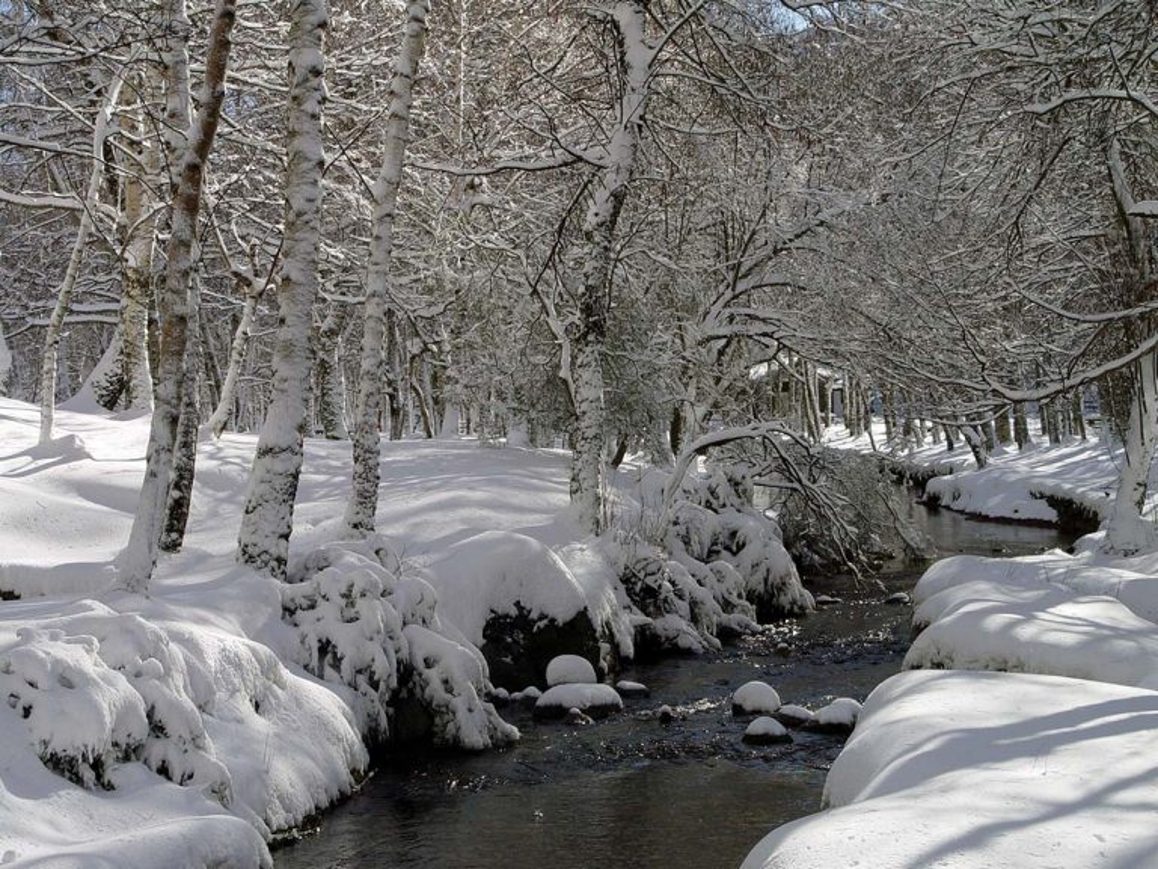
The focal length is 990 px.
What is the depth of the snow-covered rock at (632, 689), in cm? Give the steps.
Endpoints: (615, 688), (650, 690)
Actual span ~ 35.5 cm
Apparent span = sqrt((650 - 615)**2 + (690 - 688)**2) = 35 px
Depth = focal length * actual span / apparent span = 990 * 35.5 / 35 = 1004.1 cm
